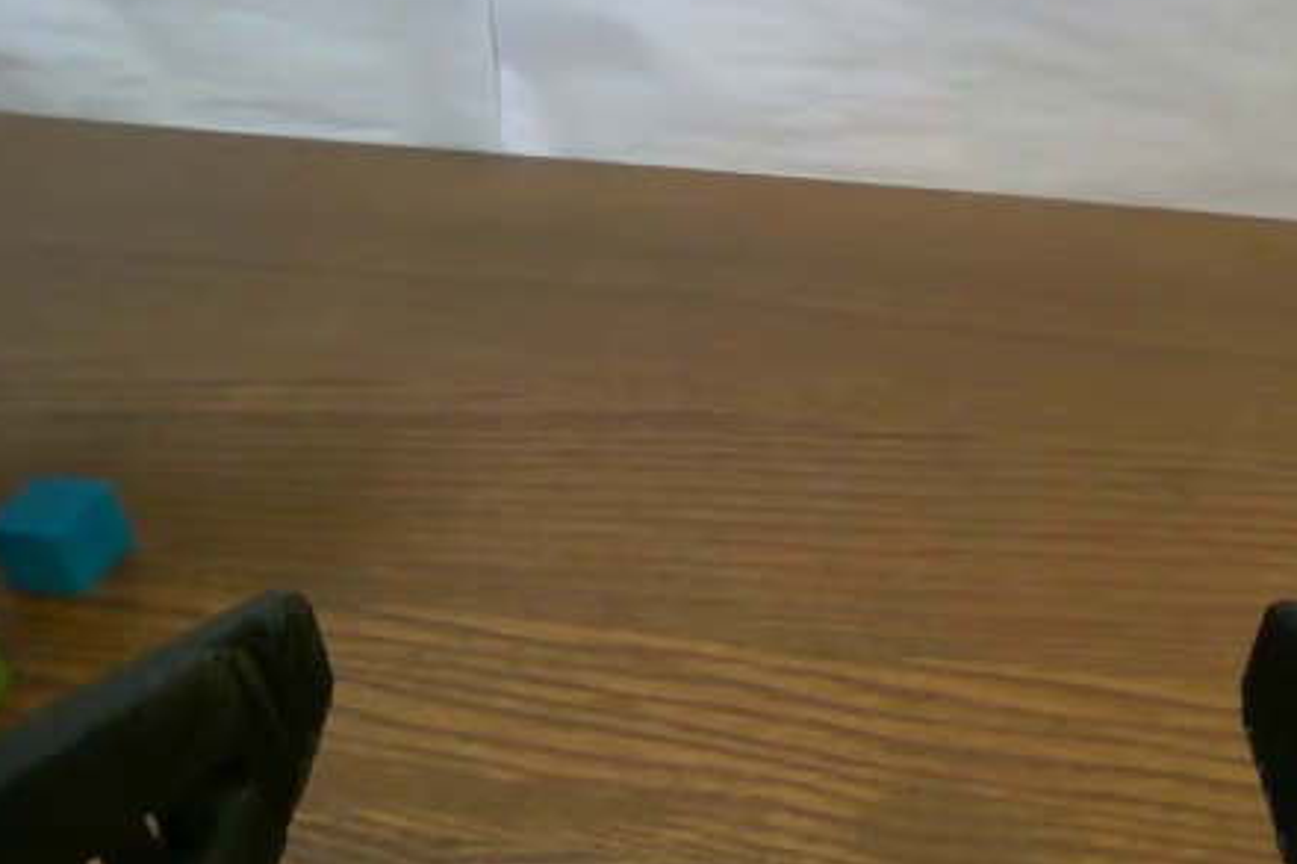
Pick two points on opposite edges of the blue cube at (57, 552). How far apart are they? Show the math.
Actual span ≈ 3.8 cm
Endpoints: (57, 479), (57, 594)
Apparent span = 594 - 479 = 115 px
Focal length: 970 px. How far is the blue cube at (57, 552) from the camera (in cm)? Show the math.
Depth = focal length × actual span / apparent span = 970 × 3.8 / 115 = 32.1 cm
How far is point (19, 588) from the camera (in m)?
0.32
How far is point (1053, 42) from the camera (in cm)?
57.6
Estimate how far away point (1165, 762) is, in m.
0.28
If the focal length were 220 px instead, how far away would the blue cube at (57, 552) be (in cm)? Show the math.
Depth = focal length × actual span / apparent span = 220 × 3.8 / 115 = 7.3 cm
